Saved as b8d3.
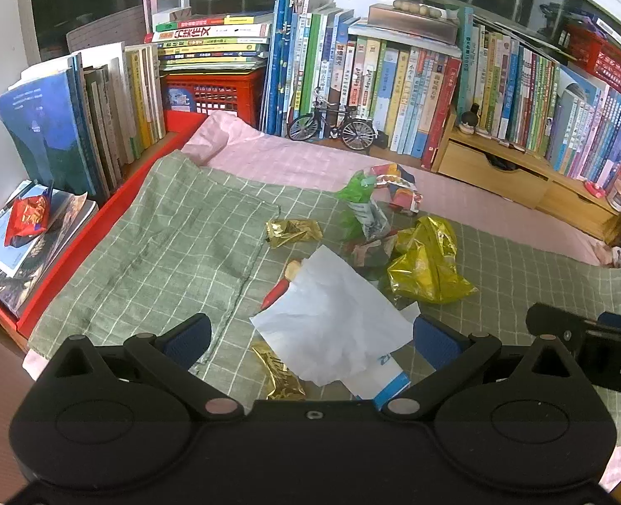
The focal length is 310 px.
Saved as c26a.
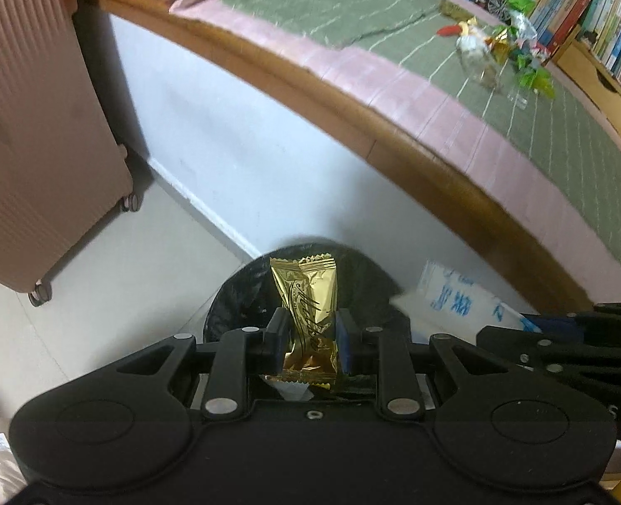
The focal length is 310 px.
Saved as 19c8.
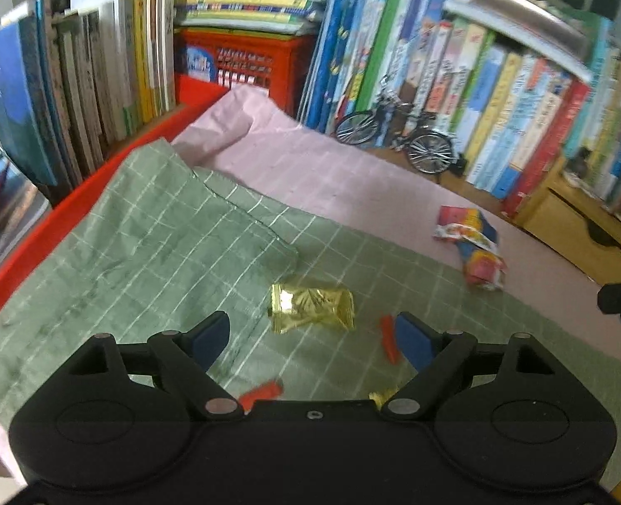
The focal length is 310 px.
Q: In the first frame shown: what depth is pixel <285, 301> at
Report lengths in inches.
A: 13.4
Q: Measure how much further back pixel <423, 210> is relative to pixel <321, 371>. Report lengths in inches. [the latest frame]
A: 4.9
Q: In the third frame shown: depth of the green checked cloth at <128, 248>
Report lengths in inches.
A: 10.7
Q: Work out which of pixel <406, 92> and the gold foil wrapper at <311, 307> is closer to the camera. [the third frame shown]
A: gold foil wrapper at <311, 307>
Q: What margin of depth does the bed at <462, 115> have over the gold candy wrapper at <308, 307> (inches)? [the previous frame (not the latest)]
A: 2.8
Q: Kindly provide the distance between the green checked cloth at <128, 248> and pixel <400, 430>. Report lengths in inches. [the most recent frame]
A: 11.7
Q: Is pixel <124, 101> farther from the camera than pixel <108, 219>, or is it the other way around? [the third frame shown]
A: pixel <124, 101>
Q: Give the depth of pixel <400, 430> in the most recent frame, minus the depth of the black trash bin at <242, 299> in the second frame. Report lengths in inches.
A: -15.1
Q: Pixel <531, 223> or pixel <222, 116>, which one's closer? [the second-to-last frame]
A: pixel <531, 223>
